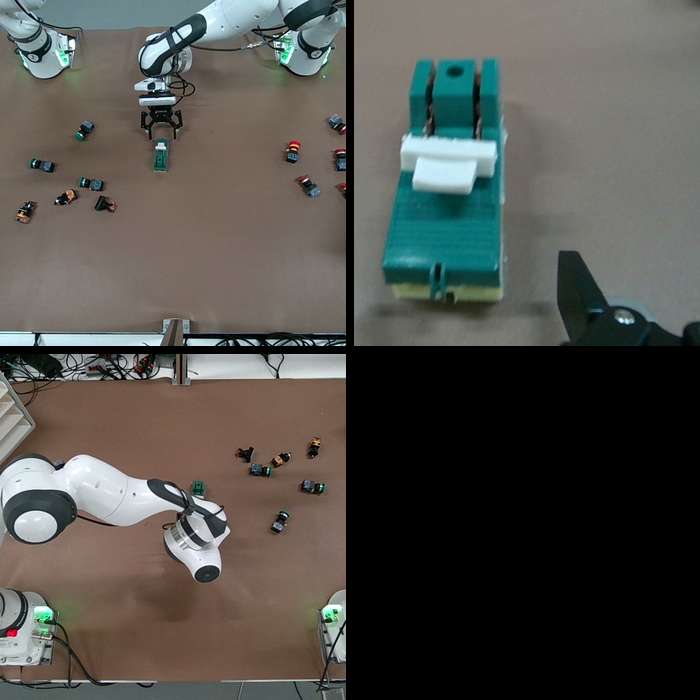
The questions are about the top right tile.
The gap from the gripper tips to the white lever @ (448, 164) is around 4.7 cm.
